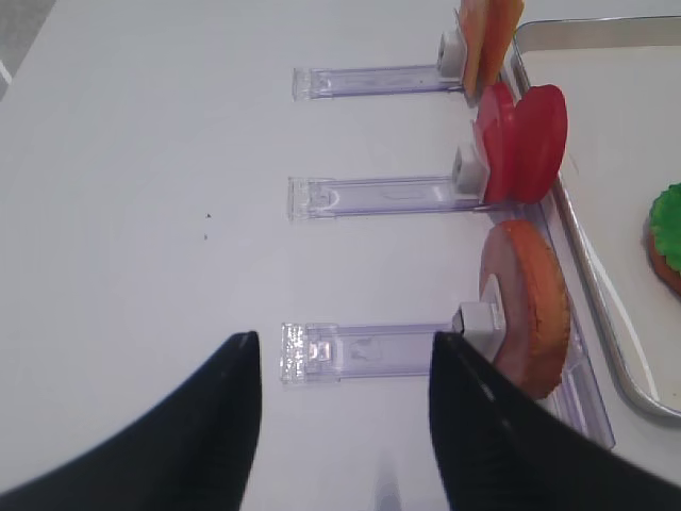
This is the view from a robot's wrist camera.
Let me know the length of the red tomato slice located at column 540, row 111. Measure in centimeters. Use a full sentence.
The estimated length of the red tomato slice located at column 540, row 111 is 7.5 centimeters.

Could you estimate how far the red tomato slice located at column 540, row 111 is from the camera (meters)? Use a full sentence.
In camera coordinates, the red tomato slice located at column 540, row 111 has a depth of 0.332 meters.

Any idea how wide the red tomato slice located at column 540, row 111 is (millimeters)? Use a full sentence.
Edge to edge, the red tomato slice located at column 540, row 111 spans 29 millimeters.

